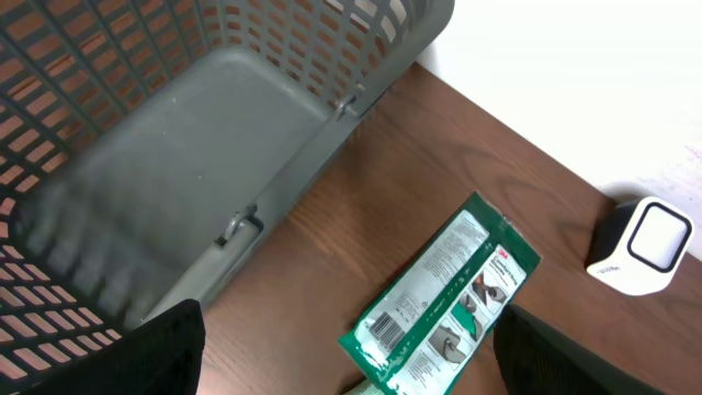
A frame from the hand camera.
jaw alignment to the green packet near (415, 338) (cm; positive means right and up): [7, -27]
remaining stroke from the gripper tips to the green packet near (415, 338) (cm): 24
